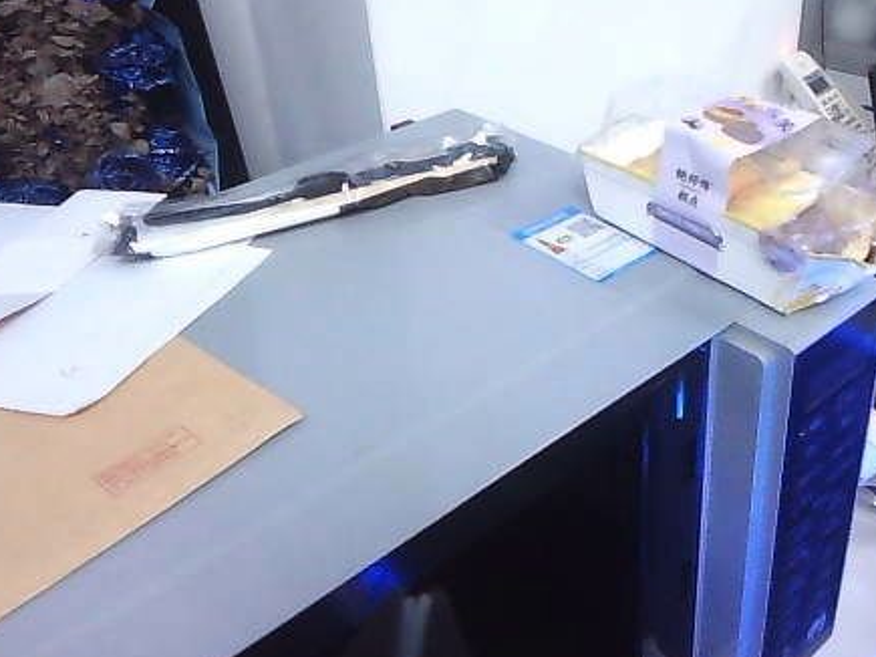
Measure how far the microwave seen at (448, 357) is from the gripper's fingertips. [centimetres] 28.3 cm
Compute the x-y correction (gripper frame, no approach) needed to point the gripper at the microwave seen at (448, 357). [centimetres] 1.7 cm to the left, then 14.7 cm down
